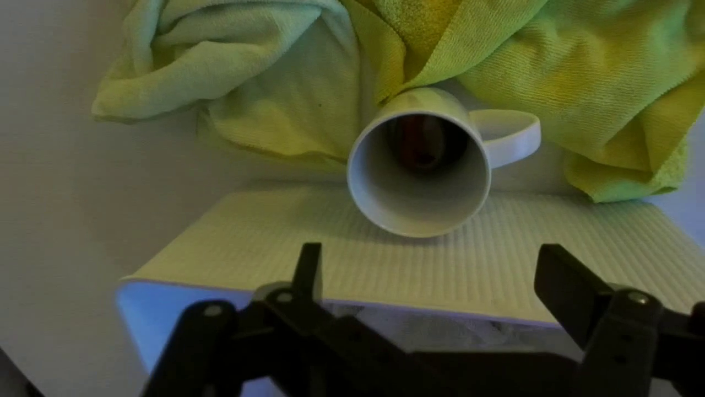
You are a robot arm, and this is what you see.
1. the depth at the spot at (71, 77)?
37.2 cm
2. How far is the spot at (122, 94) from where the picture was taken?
30.1 cm
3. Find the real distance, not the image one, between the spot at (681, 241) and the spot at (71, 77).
50.3 cm
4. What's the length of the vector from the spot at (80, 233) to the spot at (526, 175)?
48.5 cm
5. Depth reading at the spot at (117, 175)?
41.7 cm
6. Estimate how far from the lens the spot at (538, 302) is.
20.9 cm
